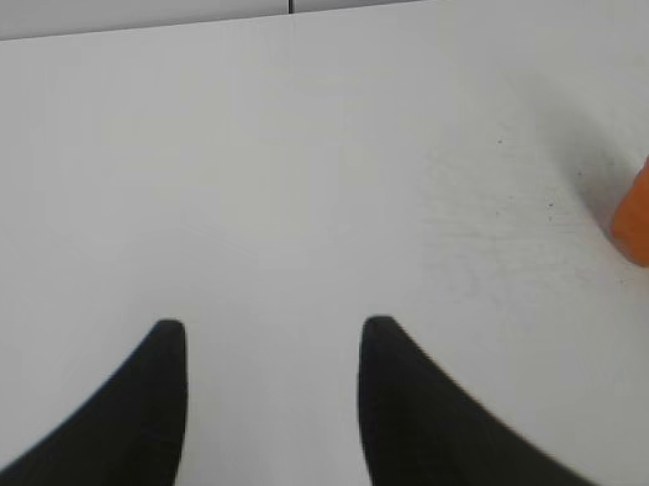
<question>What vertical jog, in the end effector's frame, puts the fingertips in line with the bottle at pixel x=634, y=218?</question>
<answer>10.3 centimetres down</answer>
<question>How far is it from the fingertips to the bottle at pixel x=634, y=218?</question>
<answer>41.2 centimetres</answer>
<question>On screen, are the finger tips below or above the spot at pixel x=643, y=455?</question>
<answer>above</answer>
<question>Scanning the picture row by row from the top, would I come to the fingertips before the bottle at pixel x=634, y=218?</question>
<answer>no</answer>
